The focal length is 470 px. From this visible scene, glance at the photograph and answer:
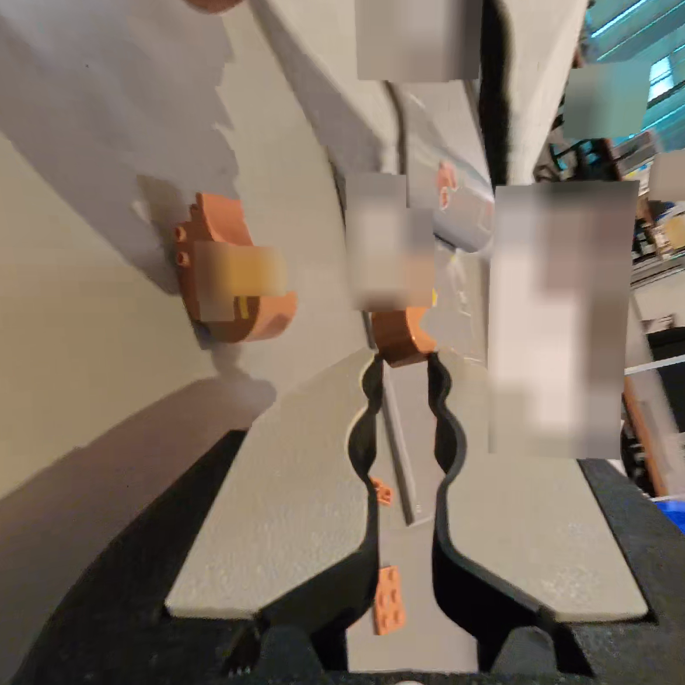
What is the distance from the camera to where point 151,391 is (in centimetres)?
15.4

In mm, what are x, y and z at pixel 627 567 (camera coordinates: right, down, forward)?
(42, 34, 61)

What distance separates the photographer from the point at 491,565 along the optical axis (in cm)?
6.4

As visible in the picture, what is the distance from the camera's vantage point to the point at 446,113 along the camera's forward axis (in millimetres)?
466

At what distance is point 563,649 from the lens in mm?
54

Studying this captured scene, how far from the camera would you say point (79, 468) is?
0.13 meters

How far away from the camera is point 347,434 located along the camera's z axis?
9.3cm

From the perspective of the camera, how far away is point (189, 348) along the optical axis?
0.17 metres

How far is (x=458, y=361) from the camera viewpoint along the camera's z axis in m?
0.12

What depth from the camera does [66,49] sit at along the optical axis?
180 mm
